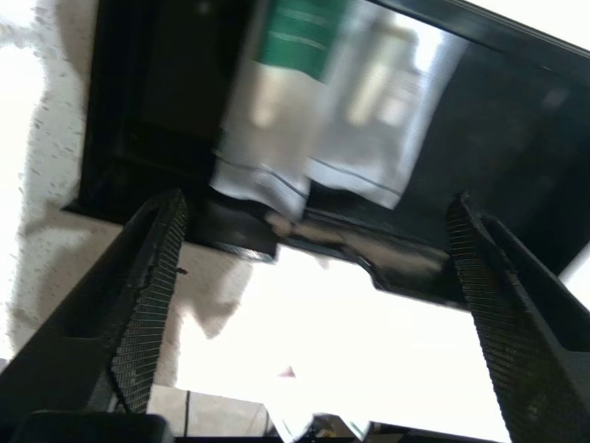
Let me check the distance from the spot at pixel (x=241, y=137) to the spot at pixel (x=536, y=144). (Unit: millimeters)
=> 129 millimeters.
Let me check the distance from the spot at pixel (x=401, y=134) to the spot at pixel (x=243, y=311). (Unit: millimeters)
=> 149 millimeters.
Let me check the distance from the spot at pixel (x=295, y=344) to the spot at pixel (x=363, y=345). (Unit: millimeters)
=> 46 millimeters.
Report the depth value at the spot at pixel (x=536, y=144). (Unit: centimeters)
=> 20.0 centimeters.
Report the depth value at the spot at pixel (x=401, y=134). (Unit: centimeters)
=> 18.6 centimeters.
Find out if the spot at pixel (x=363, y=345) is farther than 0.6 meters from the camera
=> No.
